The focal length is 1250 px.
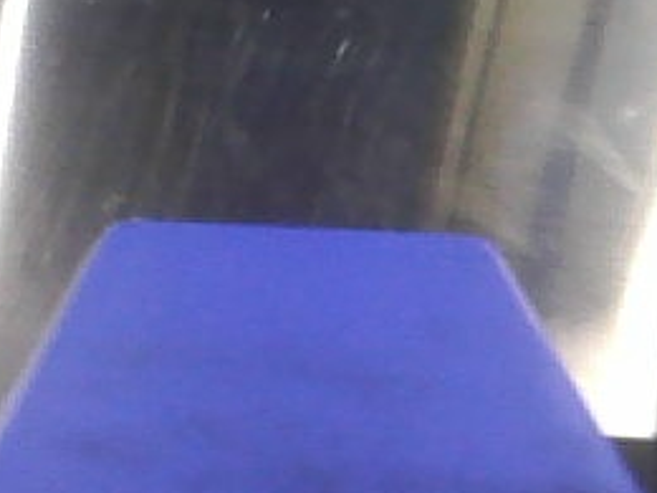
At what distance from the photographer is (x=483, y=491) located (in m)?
0.08

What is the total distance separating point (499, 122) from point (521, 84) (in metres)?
0.01

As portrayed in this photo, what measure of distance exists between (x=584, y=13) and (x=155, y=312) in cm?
23.3

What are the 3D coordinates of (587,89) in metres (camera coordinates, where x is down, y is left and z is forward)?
(-0.038, -0.062, 0.299)

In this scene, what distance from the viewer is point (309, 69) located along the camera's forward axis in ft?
0.98

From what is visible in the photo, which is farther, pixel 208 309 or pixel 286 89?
pixel 286 89

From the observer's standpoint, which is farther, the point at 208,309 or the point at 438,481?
the point at 208,309

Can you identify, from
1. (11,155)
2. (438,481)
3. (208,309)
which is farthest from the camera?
(11,155)

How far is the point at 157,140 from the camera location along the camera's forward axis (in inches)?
11.32

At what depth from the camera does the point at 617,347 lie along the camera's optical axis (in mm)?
269

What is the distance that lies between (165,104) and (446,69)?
0.223ft

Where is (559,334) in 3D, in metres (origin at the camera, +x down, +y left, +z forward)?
(0.019, -0.049, 0.269)

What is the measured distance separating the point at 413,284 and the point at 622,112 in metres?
0.20

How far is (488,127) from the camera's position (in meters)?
0.29

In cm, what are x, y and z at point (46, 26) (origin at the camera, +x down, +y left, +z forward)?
(-5.4, 6.9, 30.1)

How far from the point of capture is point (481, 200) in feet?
0.94

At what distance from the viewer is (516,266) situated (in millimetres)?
277

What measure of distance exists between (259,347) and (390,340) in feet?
0.03

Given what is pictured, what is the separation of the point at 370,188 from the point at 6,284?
0.277 ft

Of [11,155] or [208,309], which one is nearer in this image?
[208,309]

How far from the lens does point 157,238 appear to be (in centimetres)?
11.6

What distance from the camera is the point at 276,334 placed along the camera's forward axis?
0.10m

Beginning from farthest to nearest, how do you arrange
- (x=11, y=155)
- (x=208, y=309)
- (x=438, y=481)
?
1. (x=11, y=155)
2. (x=208, y=309)
3. (x=438, y=481)
